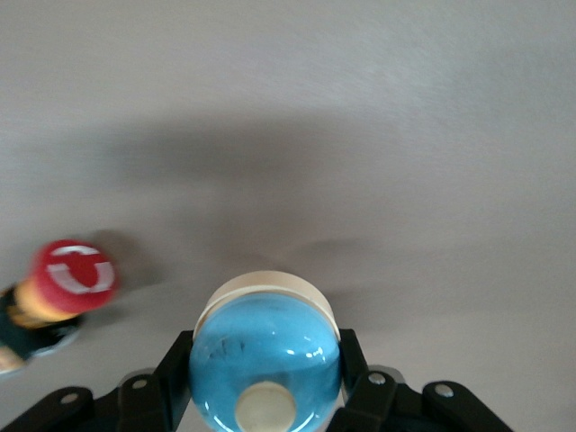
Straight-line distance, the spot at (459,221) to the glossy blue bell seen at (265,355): 0.120 m.
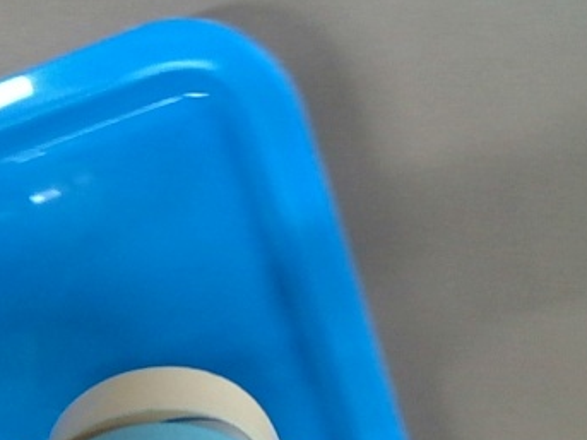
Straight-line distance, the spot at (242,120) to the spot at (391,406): 0.104 m.
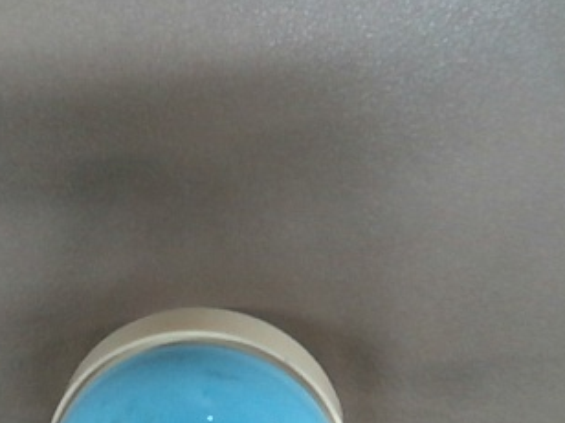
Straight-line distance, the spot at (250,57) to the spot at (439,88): 0.038 m.
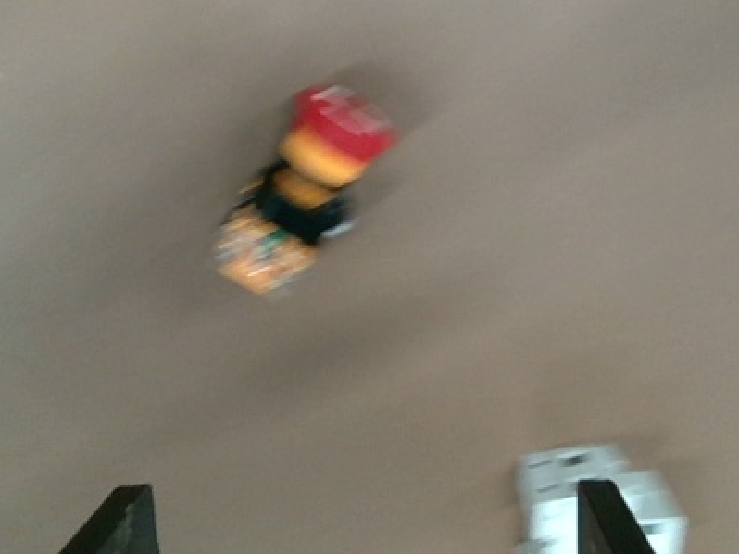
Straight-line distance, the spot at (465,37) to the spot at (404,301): 0.115 m.
